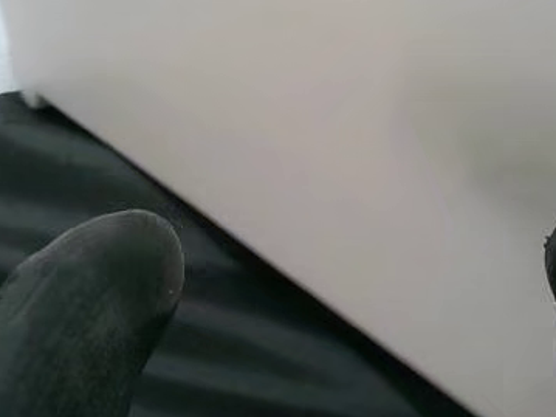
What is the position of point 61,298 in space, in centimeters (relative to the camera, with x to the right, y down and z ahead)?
(-2.3, 1.0, 7.0)

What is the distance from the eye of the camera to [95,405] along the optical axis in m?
0.072

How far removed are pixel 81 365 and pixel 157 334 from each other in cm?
2.7

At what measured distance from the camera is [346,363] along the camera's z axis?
22.1 centimetres

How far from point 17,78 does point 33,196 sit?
0.177 m

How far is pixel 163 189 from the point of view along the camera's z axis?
34.6 cm

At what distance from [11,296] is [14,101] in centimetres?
45.3

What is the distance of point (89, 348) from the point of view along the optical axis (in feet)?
0.229

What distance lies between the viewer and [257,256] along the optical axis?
28.1 centimetres

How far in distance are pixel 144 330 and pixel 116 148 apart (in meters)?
0.310

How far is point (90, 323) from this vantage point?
2.78 inches

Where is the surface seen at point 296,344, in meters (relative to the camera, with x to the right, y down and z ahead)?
(0.008, 0.050, 0.232)

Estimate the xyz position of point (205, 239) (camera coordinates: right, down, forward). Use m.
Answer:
(-0.033, 0.014, 0.299)

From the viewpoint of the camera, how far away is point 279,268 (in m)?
0.266

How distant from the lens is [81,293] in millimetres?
72

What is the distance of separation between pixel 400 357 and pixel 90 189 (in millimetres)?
213

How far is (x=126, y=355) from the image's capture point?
0.080 m
